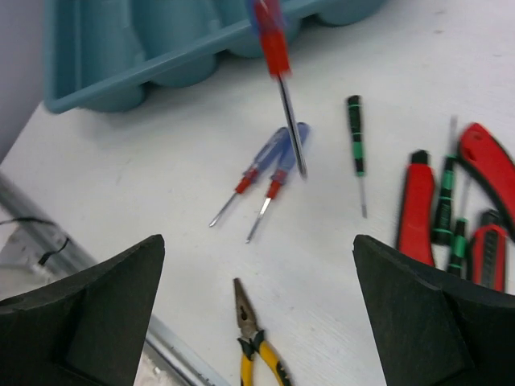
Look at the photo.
Input: To grab the green-black screwdriver located at (354,137), should the operator jog the gripper to the left or right, as seen in the camera image?
Output: right
Input: Sorting the image centre and the green-black screwdriver located at (354,137) by x ascending, which comes first, the centre or the object?
Output: the centre
